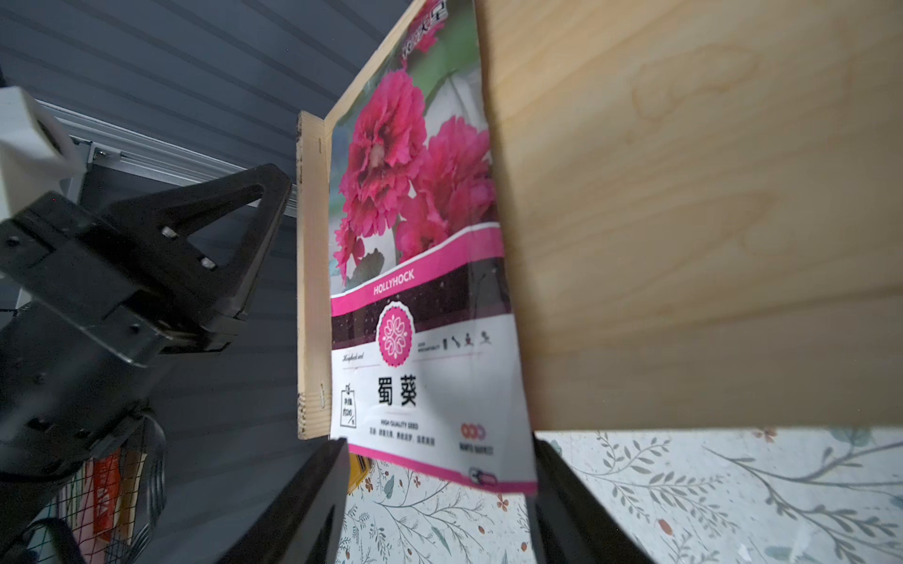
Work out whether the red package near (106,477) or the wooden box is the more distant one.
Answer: Between the red package near (106,477) and the wooden box, the object deeper in the scene is the red package.
